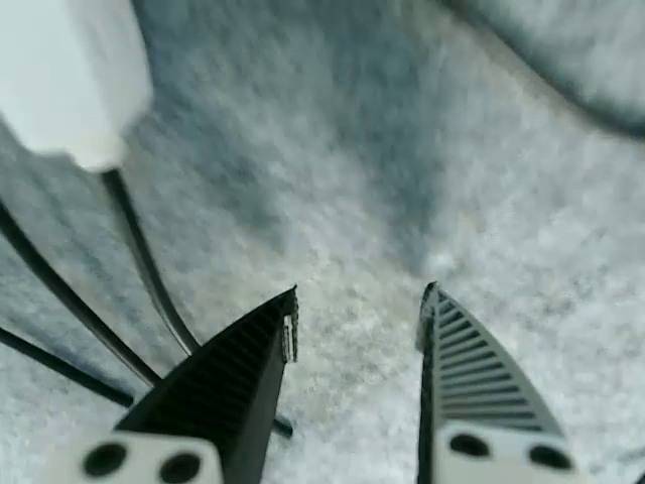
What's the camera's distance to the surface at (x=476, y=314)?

161 mm

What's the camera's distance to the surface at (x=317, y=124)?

134 mm

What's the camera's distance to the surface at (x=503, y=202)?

143 mm

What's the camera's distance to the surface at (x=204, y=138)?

135 mm

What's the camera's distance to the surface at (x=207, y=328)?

166 mm

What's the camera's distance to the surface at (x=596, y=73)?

128 mm

